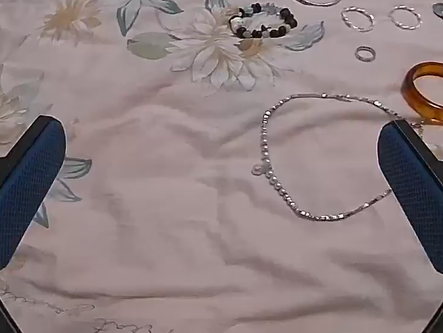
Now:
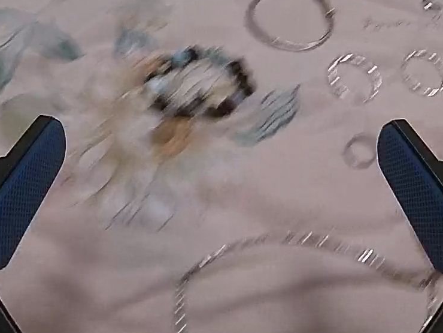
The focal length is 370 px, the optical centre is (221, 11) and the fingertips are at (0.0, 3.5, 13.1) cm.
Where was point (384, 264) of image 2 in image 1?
[387, 109]
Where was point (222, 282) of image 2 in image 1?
[288, 118]
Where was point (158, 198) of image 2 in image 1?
[246, 75]
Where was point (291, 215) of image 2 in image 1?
[327, 83]
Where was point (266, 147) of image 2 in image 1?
[307, 51]
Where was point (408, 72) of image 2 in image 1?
[395, 17]
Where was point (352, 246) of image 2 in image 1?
[365, 99]
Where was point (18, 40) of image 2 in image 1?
[135, 3]
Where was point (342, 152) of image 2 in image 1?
[354, 54]
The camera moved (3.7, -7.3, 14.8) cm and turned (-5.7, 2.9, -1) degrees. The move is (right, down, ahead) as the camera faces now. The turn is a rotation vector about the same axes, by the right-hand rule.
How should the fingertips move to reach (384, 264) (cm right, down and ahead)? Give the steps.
Same point in image 1: (387, 109)
Lens distortion: too large to triangulate
Depth by eye ≈ 14.3 cm
Right of the camera ≈ 8.3 cm
Down from the camera ≈ 12.9 cm
Offset = (right, down, depth) - fingertips = (8.3, 12.9, 14.3) - (0.0, 3.5, 13.1) = (8.3, 9.4, 1.2) cm
Would the fingertips close on that exact spot? no
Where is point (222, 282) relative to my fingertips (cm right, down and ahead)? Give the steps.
Same point in image 1: (288, 118)
Lens distortion: too large to triangulate
Depth by eye ≈ 14.3 cm
Right of the camera ≈ 0.0 cm
Down from the camera ≈ 13.1 cm
Offset = (right, down, depth) - fingertips = (0.0, 13.1, 14.3) - (0.0, 3.5, 13.1) = (0.0, 9.6, 1.2) cm
Would the fingertips close on that exact spot? no
